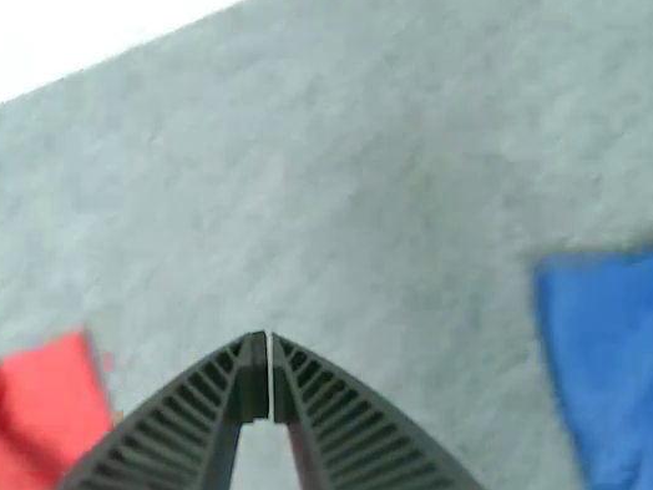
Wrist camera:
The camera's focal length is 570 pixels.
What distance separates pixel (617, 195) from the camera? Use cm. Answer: around 30.1 centimeters
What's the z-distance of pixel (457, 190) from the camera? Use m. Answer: around 0.300 meters
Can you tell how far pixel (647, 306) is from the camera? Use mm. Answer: around 290 millimeters
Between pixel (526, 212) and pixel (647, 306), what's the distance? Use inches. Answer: around 2.9 inches
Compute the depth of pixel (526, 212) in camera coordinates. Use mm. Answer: around 300 millimeters
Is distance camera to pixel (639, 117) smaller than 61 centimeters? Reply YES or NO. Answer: YES
